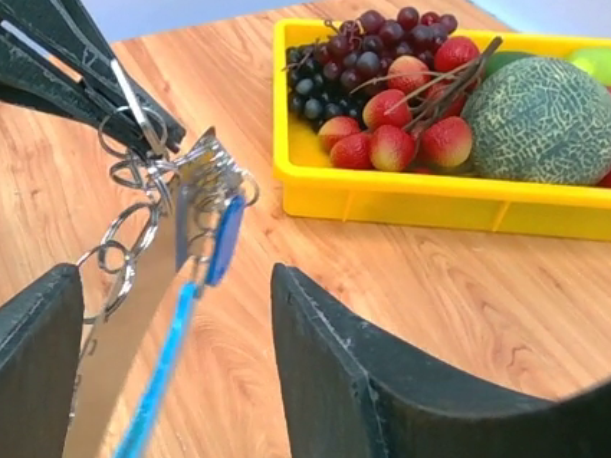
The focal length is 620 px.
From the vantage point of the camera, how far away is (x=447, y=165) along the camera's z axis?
0.536 meters

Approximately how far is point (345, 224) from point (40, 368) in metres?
0.450

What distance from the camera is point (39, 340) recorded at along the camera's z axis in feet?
0.331

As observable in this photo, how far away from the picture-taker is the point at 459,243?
0.551 meters

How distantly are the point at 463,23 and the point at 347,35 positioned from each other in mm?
283

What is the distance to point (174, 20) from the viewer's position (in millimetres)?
771

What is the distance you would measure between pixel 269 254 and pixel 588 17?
51.1 cm

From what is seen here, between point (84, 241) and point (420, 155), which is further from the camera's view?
point (420, 155)

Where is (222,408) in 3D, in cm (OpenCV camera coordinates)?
(-5.6, 11.9, 40.9)

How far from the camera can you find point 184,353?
0.432m

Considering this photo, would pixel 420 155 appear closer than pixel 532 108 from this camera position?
No

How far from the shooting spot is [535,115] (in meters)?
0.508

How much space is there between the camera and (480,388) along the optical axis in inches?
3.27

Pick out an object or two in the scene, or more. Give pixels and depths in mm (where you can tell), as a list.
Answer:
- yellow fruit tray [498,217]: 542 mm
- blue strip [145,425]

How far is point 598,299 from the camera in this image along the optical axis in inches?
20.94

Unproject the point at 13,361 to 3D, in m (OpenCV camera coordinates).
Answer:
(-0.043, 0.020, 0.086)

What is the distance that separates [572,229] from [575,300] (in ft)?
0.216

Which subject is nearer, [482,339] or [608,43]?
[482,339]
